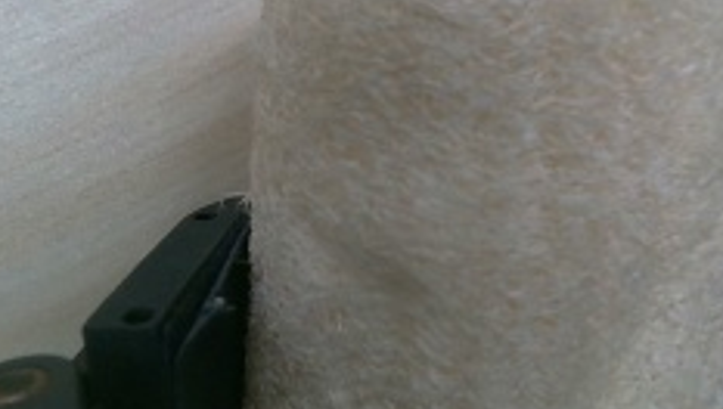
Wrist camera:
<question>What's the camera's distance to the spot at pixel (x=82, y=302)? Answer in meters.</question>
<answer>About 0.11 meters.</answer>
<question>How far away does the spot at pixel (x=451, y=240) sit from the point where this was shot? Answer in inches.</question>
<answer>About 3 inches.</answer>
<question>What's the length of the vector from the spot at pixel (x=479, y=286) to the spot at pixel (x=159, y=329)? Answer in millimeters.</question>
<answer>About 31 millimeters.</answer>
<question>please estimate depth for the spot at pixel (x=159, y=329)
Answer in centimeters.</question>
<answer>About 7 centimeters.</answer>
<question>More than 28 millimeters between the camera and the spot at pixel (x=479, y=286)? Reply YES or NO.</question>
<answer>YES.</answer>
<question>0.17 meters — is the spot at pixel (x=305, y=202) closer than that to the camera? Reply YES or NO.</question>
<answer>YES.</answer>
